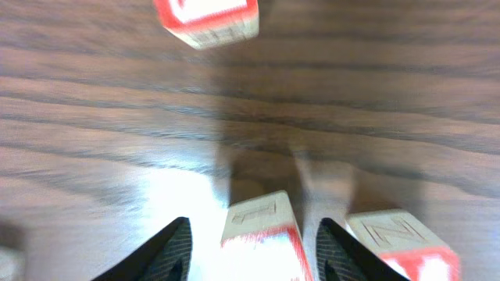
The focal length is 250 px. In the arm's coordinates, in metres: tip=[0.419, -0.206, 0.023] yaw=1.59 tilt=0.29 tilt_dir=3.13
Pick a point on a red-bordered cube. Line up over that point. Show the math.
Red-bordered cube: pixel (262, 234)
Going straight down, the gripper lands at: (249, 230)
Gap right in the image: about 0.005 m
Gap up in the image: about 0.001 m
Image right, in the arm's axes = (cos(yaw), sin(yaw)) = (cos(1.59), sin(1.59)) = (-0.019, 1.000)
Image up, in the arm's axes = (-sin(yaw), cos(yaw)) = (-1.000, -0.019)
Move = gap right * image right + gap up * image up = 0.005 * (-0.019, 1.000) + 0.001 * (-1.000, -0.019) = (-0.001, 0.005) m
Target = tip + move = (0.419, -0.206) + (-0.001, 0.005) = (0.418, -0.201) m
Distance to move = sqrt((-0.001)^2 + 0.005^2) = 0.005 m
Lined up to begin with (within 0.02 m)? 0.005 < 0.02, so yes
